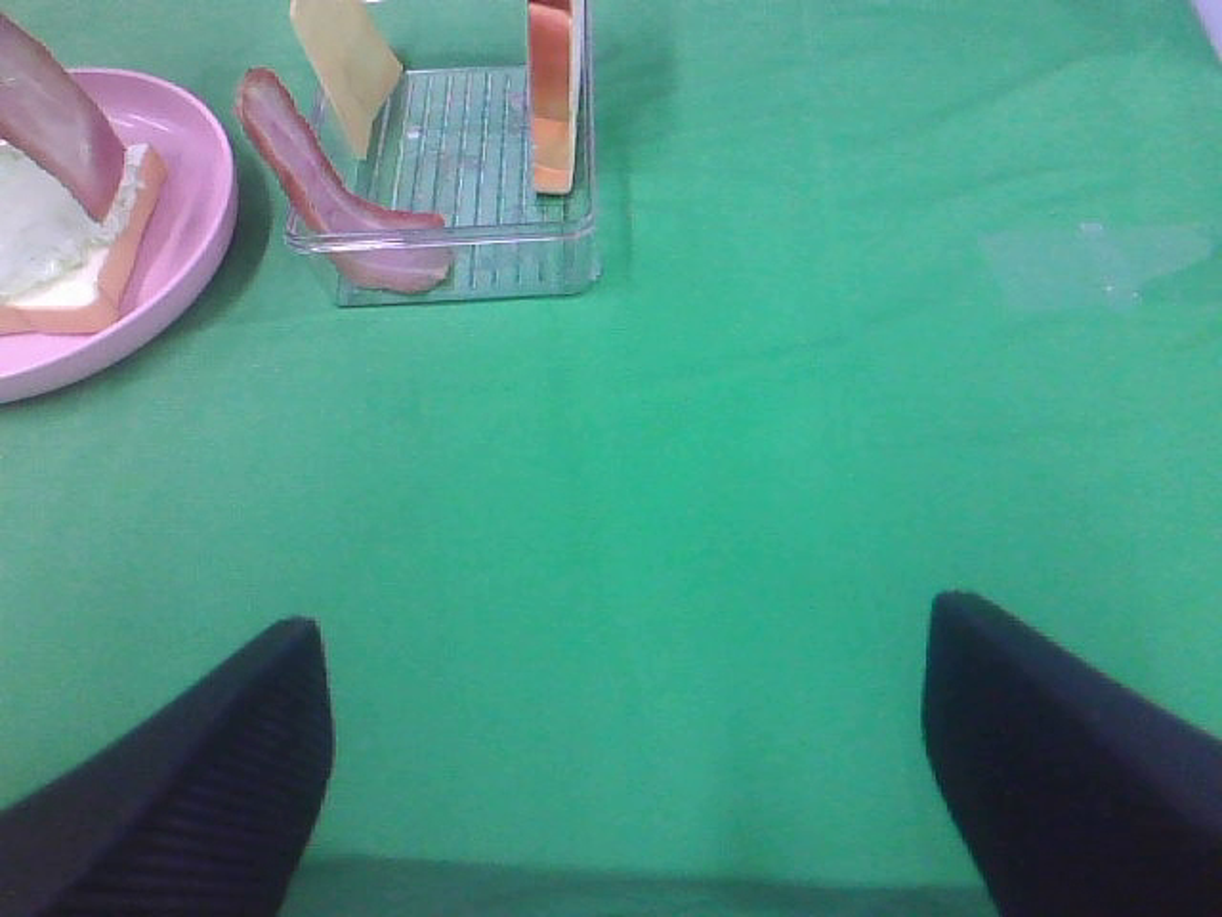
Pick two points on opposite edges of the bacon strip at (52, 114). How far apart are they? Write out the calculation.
Actual size ~ 3.5 cm
Endpoints: (22, 149), (77, 85)
Apparent size = sqrt((77 - 22)**2 + (149 - 85)**2) = 84 px
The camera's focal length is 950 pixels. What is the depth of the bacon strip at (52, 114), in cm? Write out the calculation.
Distance from the camera = focal length * actual size / apparent size = 950 * 3.5 / 84 = 39.6 cm
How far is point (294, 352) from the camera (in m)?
0.42
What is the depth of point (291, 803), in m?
0.11
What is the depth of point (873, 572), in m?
0.35
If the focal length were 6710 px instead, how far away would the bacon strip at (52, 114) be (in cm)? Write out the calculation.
Distance from the camera = focal length * actual size / apparent size = 6710 * 3.5 / 84 = 279.6 cm
